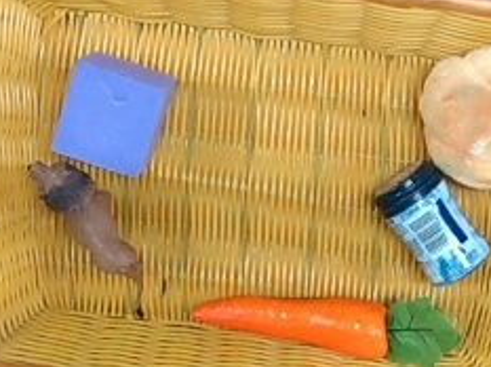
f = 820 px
Which is the smaller object in reality, the purple cube located at (116,102) or the yellow tray located at (293,112)?
the purple cube
I need the carrot located at (340,323) at the purple cube located at (116,102). Do I move it left or right in the picture?
left
To bring the yellow tray located at (293,112) to the purple cube located at (116,102), is the motion to the right or to the left in the image?
left
Moving the carrot located at (340,323) toward the yellow tray located at (293,112): up or down, as seen in the picture?
up
Relative to where the carrot located at (340,323) is in the frame, is the purple cube located at (116,102) up or down?
up
